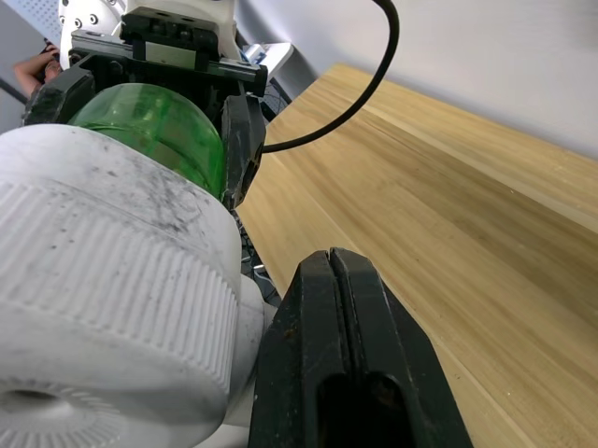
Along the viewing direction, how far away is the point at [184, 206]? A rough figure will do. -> The point at [184, 206] sits about 0.07 m away.
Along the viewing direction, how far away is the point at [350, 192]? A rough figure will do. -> The point at [350, 192] sits about 0.44 m away.
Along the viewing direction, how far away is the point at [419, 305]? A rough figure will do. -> The point at [419, 305] sits about 0.31 m away.
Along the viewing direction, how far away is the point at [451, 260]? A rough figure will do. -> The point at [451, 260] sits about 0.31 m away.
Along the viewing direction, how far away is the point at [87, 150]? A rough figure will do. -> The point at [87, 150] sits about 0.07 m away.
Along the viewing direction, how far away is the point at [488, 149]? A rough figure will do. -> The point at [488, 149] sits about 0.36 m away.
